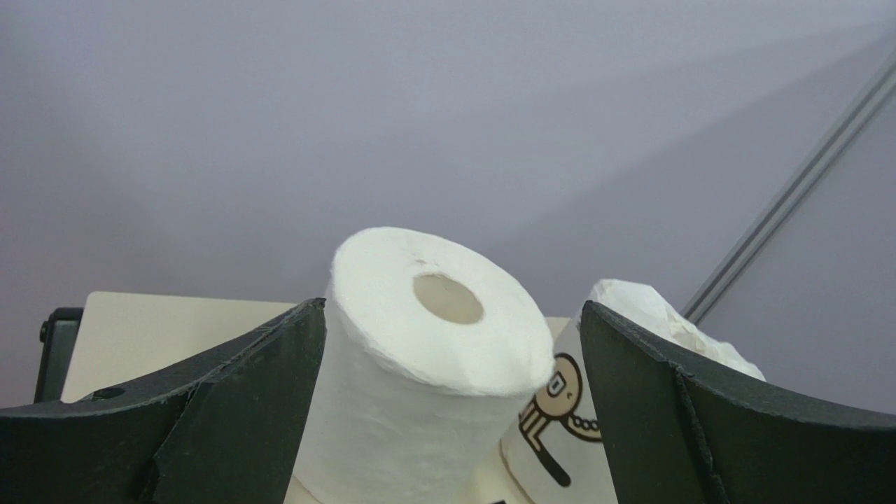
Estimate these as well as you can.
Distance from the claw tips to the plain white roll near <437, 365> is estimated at 0.033 m.
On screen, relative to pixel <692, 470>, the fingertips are higher.
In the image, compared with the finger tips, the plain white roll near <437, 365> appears lower.
